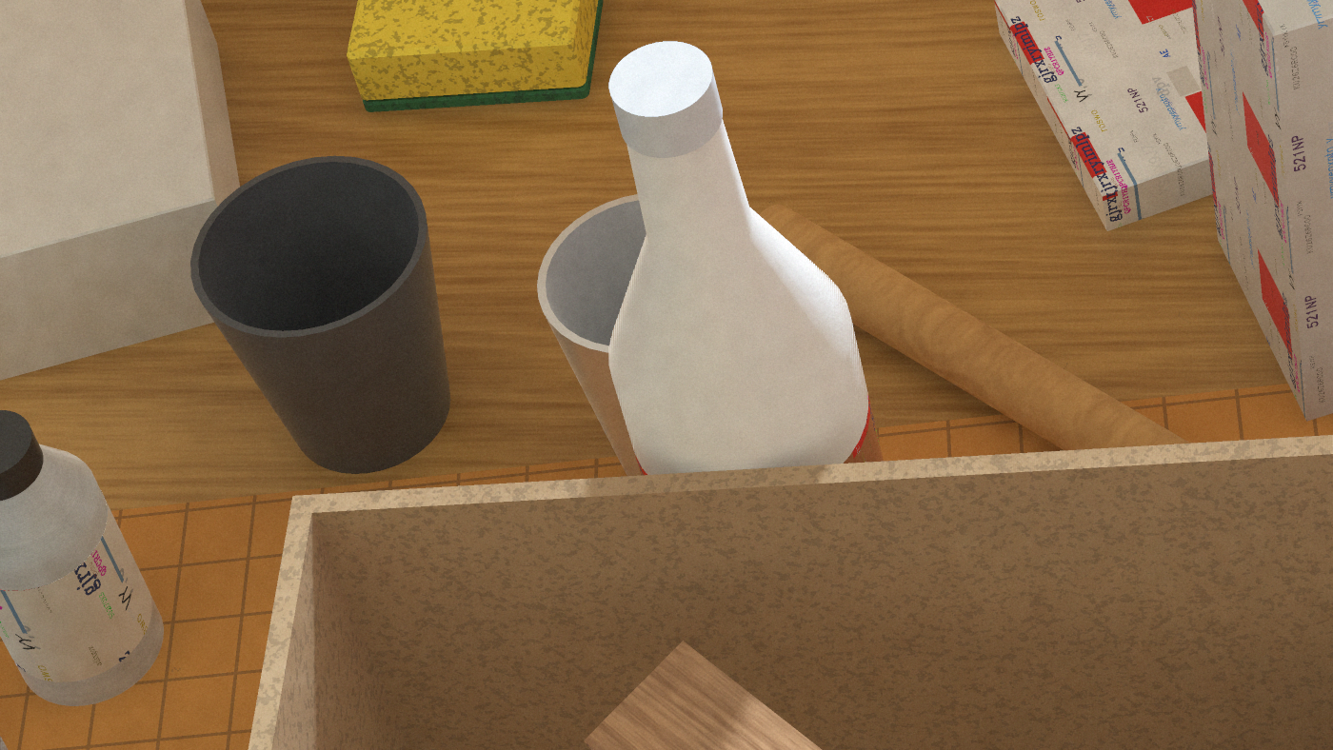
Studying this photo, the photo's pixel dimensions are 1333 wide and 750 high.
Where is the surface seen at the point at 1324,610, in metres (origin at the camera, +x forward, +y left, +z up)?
(1.149, -0.204, -0.073)

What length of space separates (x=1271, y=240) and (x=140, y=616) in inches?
16.58

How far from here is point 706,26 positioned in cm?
150.5

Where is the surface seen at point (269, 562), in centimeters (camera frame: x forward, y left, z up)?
(136.3, 14.6, -6.9)

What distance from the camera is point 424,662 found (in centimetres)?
120.6

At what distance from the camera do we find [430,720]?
1232 mm

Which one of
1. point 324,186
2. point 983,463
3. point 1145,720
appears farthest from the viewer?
point 324,186

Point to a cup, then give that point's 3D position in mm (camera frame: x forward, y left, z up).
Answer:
[323, 273], at (1392, 129, 38)

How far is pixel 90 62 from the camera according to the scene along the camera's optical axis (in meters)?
1.461

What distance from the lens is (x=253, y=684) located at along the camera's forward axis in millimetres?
1328

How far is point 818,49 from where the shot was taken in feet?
4.870

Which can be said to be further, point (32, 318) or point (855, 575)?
point (32, 318)

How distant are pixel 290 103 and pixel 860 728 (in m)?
0.438

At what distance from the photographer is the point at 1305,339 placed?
50.51 inches

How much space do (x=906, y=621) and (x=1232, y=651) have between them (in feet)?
0.338

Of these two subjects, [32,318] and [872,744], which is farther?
[32,318]

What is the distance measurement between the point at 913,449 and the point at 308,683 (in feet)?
0.968

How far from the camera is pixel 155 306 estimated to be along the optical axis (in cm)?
143.5
